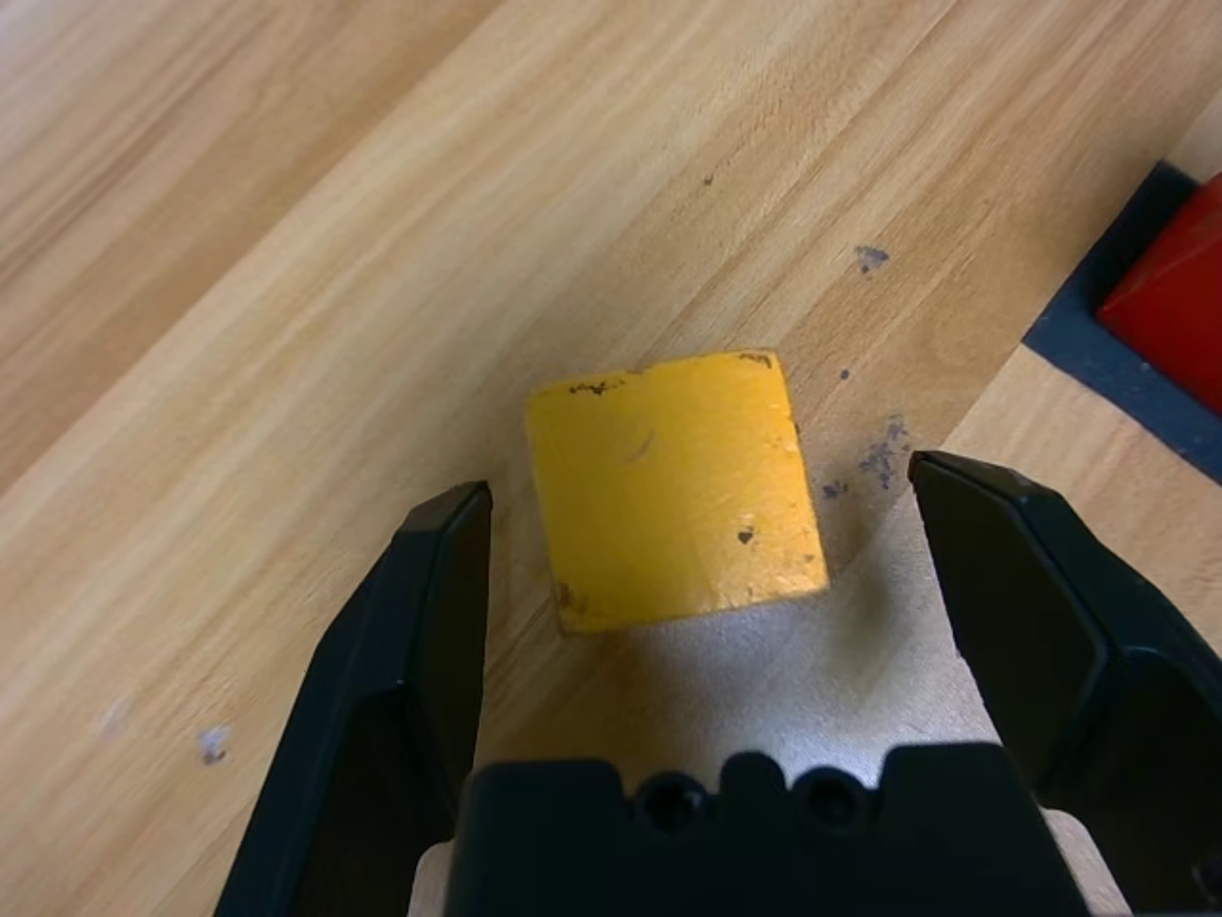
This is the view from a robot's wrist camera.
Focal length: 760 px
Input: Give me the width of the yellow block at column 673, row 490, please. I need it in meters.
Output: 0.038 m
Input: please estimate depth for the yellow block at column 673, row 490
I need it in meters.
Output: 0.109 m
